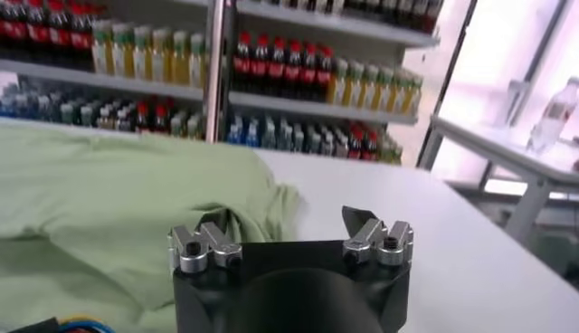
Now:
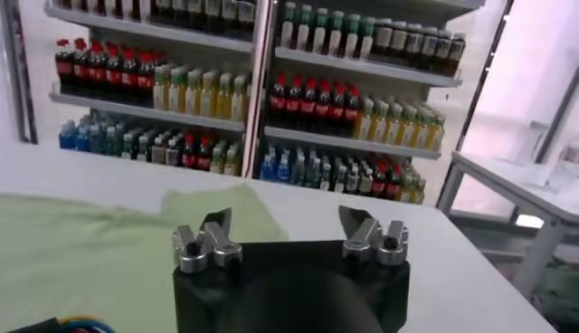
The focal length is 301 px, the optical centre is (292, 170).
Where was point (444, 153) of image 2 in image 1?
[421, 118]
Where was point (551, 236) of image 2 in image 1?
[536, 197]
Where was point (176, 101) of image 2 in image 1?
[123, 64]
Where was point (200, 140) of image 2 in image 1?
[155, 110]
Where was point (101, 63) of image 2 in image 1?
[21, 17]
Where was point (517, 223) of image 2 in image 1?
[486, 188]
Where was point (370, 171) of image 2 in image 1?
[345, 140]
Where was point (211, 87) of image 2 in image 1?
[163, 47]
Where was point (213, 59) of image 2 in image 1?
[163, 13]
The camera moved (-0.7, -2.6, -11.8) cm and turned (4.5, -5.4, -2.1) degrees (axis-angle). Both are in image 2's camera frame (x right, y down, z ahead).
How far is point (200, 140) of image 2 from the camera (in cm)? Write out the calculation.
In image 1: (155, 110)
Lens distortion: small
Without the rotation = (155, 110) rotated by (-4.5, 5.4, 2.1) degrees = (191, 132)
Parallax in x = 191 - 200 = -9 px, too small to triangulate
Depth by eye: about 149.8 cm
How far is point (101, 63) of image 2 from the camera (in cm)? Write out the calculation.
In image 1: (21, 17)
Lens distortion: small
Without the rotation = (21, 17) rotated by (-4.5, 5.4, 2.1) degrees = (81, 47)
Parallax in x = 81 - 101 = -20 px
Pixels from centre = 81 - 292 = -211 px
Depth = (focal length * move right - pixels from centre * move ahead) / parallax = (301 * (-0.7) - (-211) * (-11.8)) / (-20) = (-210.7 - 2489.8) / (-20) = -2700.5 / (-20) = 135.0 cm
